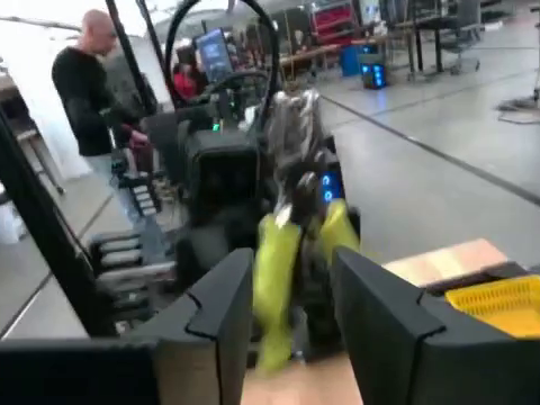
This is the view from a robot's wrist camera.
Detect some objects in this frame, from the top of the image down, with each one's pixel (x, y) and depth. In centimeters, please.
- red storage bin: [335, 25], 565.3 cm
- office chair: [465, 27], 527.5 cm
- computer monitor: [212, 46], 311.4 cm
- blue bin: [349, 60], 608.2 cm
- black computer tower: [372, 69], 603.5 cm

